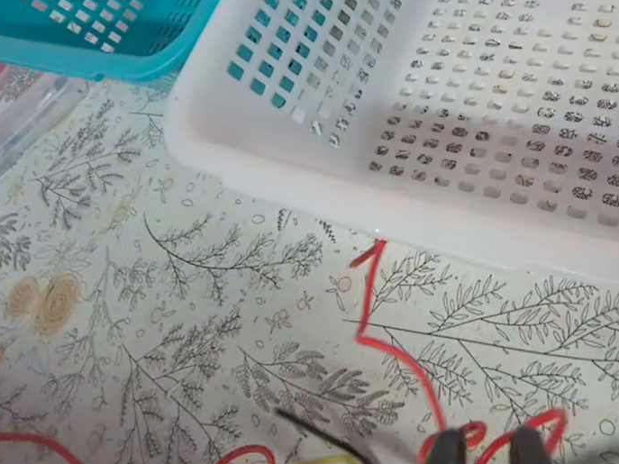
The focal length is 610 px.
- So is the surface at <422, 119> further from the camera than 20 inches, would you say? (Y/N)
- N
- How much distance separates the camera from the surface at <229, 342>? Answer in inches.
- 15.3 inches
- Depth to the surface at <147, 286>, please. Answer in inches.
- 17.5 inches
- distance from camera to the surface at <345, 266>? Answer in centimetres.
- 35.6 centimetres
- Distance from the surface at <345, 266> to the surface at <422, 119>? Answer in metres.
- 0.089 metres
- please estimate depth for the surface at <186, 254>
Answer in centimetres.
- 43.5 centimetres
